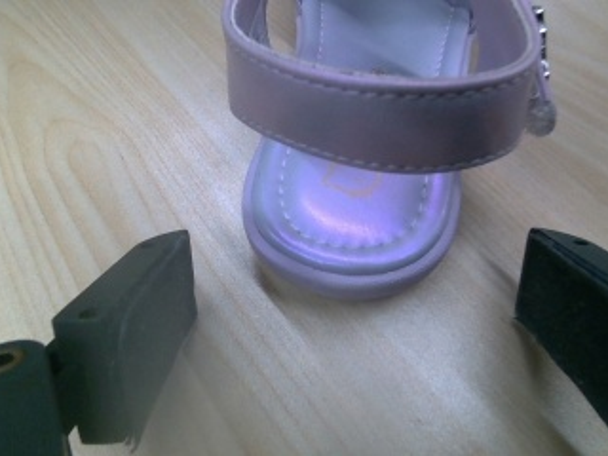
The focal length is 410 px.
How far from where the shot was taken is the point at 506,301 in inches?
4.02

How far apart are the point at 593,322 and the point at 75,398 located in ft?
0.272

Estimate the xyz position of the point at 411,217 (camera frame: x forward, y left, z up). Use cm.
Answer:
(9.8, -2.6, 0.3)

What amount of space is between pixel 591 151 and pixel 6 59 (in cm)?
20.4

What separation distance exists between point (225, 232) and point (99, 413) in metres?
0.060

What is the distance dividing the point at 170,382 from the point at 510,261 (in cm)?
9.0

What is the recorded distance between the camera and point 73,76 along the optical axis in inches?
5.86

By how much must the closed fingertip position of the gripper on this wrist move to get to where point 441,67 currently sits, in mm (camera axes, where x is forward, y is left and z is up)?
(12, -29, 57)

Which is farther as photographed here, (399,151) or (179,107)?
(179,107)

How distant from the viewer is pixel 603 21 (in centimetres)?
15.2

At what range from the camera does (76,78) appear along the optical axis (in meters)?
0.148

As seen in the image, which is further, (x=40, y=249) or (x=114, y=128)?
(x=114, y=128)

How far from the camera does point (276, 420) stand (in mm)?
91

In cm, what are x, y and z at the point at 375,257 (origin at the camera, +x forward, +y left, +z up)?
(9.3, -1.6, -0.7)

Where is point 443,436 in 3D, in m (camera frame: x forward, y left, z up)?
(0.088, -0.030, -0.045)

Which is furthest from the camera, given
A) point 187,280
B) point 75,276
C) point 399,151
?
point 75,276

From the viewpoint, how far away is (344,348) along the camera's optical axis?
3.86 inches

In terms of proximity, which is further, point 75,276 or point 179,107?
point 179,107

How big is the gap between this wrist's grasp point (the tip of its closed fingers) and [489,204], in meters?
0.043

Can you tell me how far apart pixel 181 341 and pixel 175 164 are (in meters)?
0.060

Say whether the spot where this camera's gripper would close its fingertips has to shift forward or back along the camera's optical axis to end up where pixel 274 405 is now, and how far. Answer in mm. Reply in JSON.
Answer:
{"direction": "back", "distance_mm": 19}

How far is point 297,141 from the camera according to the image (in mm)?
70

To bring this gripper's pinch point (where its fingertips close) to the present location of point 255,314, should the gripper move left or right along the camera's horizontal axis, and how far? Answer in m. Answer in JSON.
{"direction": "left", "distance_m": 0.025}

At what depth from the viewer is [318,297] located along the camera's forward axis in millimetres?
105

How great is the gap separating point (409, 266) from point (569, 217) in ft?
0.180

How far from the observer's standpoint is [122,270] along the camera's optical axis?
0.238ft

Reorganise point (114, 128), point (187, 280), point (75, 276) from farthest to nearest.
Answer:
point (114, 128) > point (75, 276) > point (187, 280)
